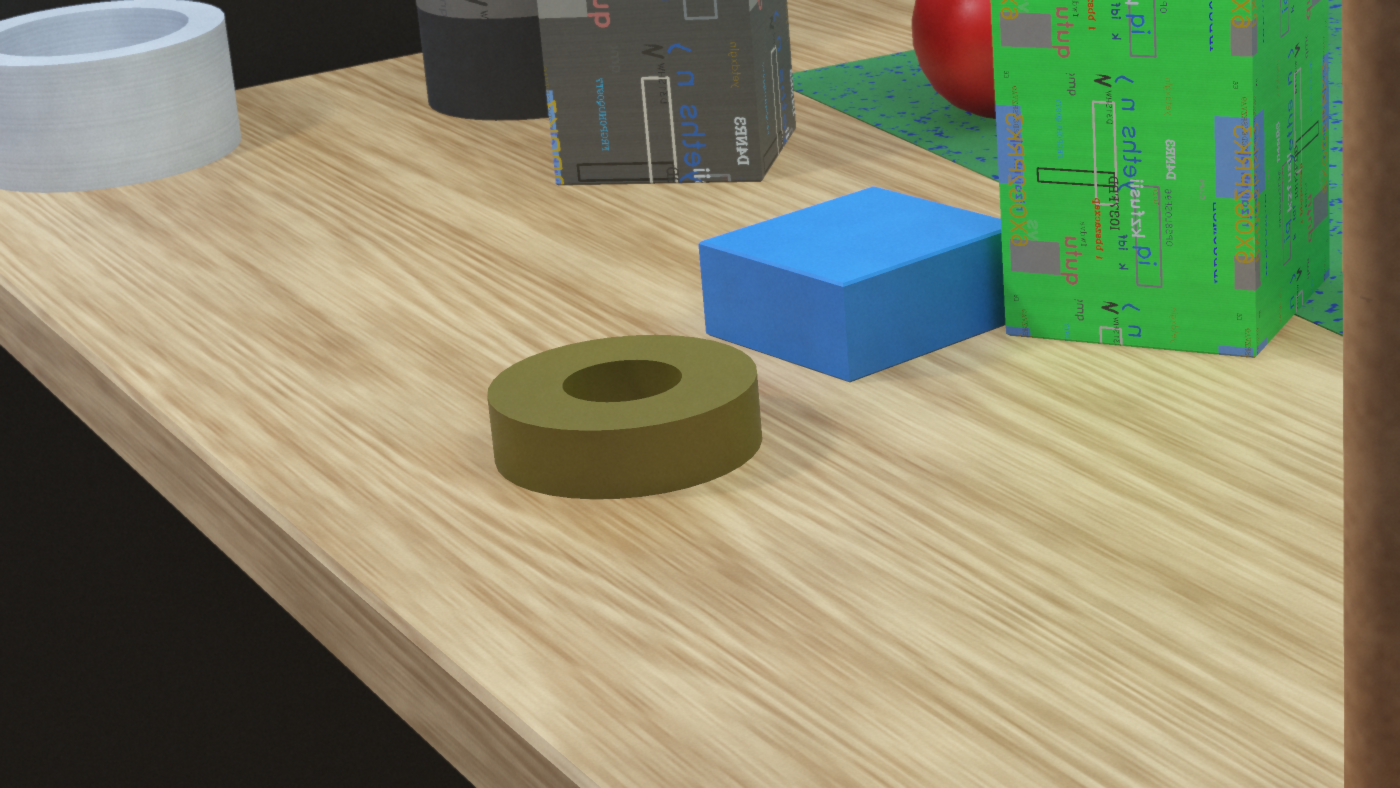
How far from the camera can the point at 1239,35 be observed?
0.760m

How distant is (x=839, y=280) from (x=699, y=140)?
211mm

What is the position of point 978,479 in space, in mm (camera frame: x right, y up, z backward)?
(71, -22, -728)

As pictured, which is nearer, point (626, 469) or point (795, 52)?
point (626, 469)

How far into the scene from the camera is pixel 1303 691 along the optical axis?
0.605 metres

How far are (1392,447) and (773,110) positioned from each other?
22.97 inches

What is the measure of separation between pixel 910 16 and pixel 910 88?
0.121 metres

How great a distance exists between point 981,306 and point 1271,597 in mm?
197

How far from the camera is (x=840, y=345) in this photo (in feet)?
2.619

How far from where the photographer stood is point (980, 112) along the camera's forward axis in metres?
1.030

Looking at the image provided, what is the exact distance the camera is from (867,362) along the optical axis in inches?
31.59

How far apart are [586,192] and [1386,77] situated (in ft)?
1.944

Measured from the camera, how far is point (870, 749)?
23.46 inches

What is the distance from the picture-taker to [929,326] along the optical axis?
814 mm

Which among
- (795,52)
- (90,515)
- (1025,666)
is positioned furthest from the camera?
(90,515)

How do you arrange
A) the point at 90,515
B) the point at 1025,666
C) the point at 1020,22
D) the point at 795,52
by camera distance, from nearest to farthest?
the point at 1025,666
the point at 1020,22
the point at 795,52
the point at 90,515

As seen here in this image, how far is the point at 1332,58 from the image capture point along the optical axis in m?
1.086

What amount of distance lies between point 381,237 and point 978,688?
1.331 feet

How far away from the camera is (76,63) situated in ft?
3.406

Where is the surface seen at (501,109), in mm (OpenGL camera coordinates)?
(-76, 109, -1099)

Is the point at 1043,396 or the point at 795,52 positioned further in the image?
the point at 795,52

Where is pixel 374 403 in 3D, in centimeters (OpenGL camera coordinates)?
(-9.3, -0.3, -81.6)

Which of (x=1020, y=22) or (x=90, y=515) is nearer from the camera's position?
(x=1020, y=22)
